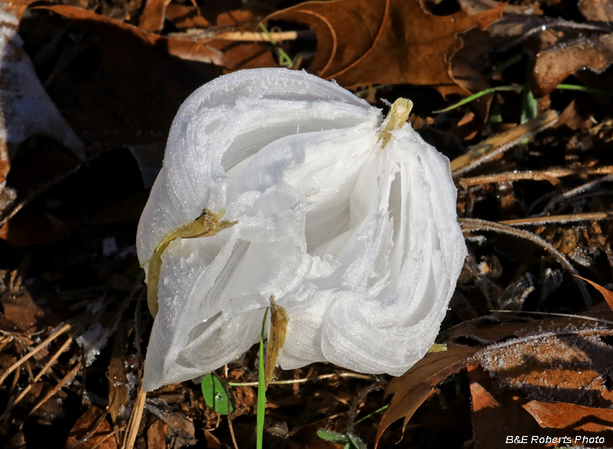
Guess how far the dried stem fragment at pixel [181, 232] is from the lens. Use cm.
17.0 cm
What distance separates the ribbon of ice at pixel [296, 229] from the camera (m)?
0.164 m
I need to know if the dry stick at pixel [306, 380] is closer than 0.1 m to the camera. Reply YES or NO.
NO
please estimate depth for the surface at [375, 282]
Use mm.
175 mm
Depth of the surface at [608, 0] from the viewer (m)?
0.243 m
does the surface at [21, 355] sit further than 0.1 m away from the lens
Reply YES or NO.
YES
